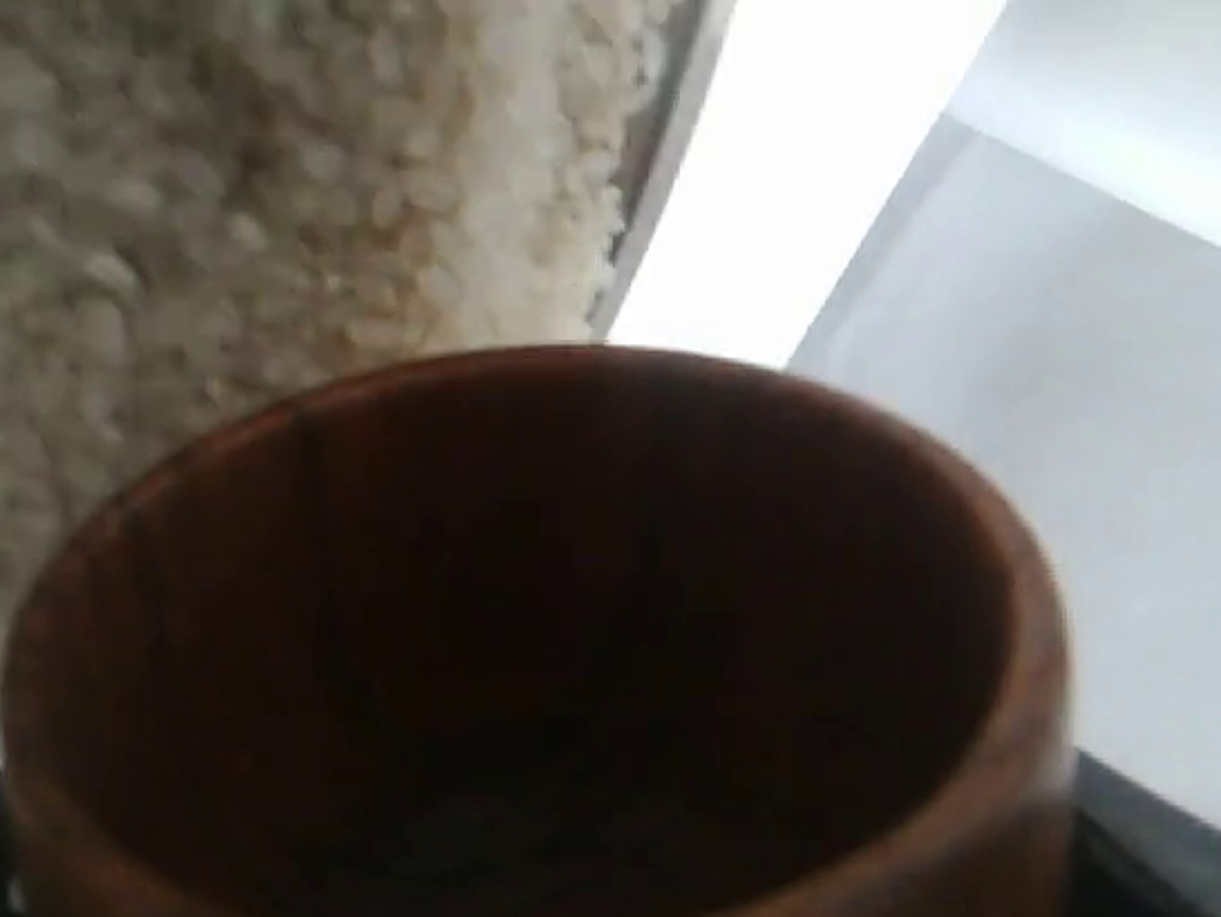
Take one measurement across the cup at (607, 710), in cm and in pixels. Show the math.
True size ~ 7.1 cm
Opposite edges: (1, 710), (1063, 710)
Size in pixels = 1063 - 1 = 1062 px
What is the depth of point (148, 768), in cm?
9.2
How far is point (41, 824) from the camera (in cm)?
6.9
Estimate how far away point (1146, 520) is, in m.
0.414
